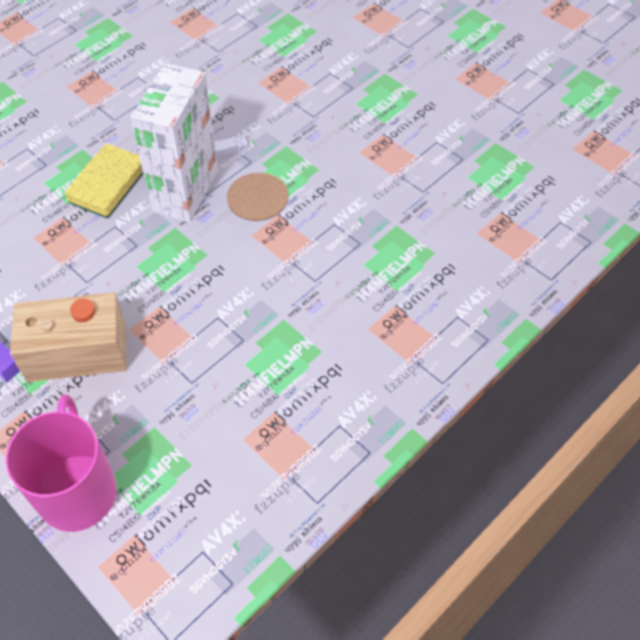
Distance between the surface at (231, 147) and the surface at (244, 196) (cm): 9.0
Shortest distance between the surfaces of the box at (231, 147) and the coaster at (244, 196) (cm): 4.9
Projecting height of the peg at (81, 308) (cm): 1.0
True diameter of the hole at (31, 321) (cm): 1.4
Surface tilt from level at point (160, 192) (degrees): 90
